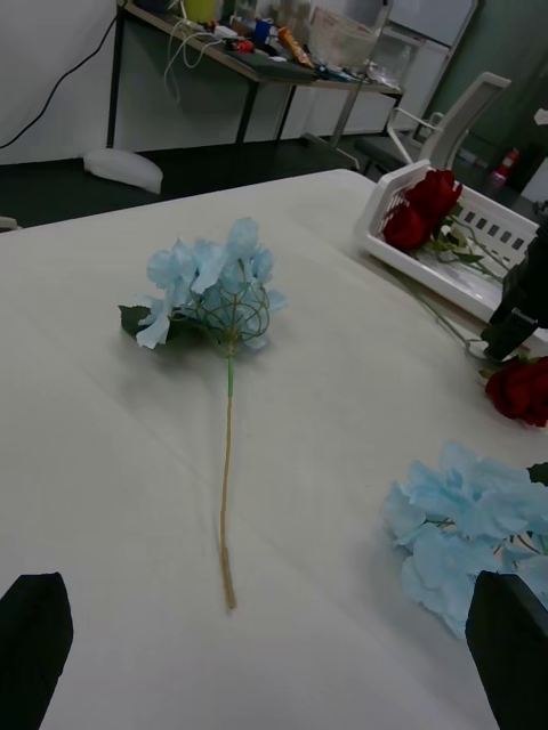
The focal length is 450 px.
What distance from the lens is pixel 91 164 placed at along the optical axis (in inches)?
84.70

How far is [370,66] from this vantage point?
2.792 metres

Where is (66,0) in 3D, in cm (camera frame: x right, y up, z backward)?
(-79.0, 141.3, -171.3)

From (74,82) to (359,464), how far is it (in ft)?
7.328

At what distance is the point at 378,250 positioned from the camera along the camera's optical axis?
0.691 m

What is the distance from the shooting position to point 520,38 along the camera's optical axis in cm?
438.1

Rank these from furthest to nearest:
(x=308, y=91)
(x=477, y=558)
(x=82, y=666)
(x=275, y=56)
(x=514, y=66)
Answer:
1. (x=514, y=66)
2. (x=308, y=91)
3. (x=275, y=56)
4. (x=477, y=558)
5. (x=82, y=666)

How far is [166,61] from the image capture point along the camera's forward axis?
7.301 ft

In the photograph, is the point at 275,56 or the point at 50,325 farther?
the point at 275,56

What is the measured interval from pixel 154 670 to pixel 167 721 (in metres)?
0.025

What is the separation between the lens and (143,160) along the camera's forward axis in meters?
2.242

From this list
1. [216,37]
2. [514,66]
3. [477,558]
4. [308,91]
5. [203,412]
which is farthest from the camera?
[514,66]

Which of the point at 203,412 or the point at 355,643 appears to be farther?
the point at 203,412

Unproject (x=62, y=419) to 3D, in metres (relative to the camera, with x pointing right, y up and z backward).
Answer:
(-0.159, -0.041, -0.339)

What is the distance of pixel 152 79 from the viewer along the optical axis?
2.229 metres

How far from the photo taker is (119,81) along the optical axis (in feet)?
6.884

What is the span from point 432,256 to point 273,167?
8.583 feet

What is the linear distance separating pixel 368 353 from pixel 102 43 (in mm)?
2141

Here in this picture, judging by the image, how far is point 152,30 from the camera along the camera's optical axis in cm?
206.0

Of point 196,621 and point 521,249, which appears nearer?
point 196,621

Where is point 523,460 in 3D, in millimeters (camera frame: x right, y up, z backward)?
(273, -103, -483)

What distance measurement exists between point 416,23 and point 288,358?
14.630 ft

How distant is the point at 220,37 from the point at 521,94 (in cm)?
409.1
